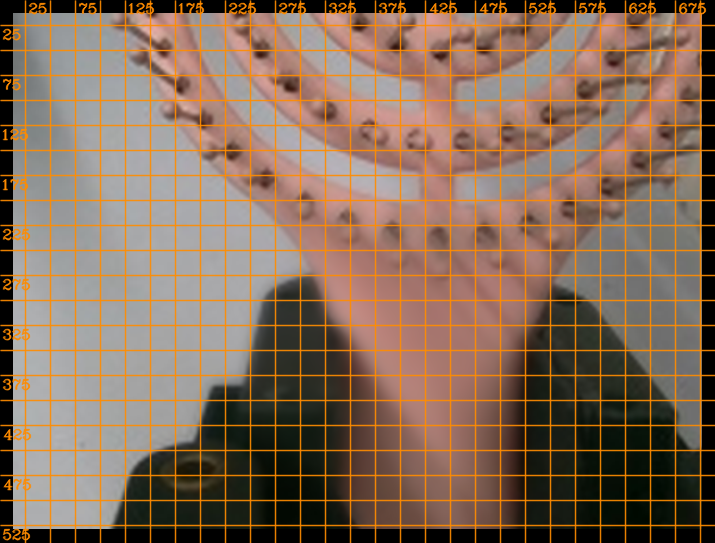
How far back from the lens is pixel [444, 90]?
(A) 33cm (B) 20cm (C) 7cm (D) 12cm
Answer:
C
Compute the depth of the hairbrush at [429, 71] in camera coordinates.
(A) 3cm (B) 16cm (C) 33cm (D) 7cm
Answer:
D
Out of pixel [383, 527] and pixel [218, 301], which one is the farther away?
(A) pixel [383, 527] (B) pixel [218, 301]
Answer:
B
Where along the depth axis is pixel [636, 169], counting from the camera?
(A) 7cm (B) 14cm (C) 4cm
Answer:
A
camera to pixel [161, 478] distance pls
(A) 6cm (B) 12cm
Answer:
A
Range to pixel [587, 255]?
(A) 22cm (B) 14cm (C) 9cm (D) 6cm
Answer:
A
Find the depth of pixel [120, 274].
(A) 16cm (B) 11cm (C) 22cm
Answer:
C
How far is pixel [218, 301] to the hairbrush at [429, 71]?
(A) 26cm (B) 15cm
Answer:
B
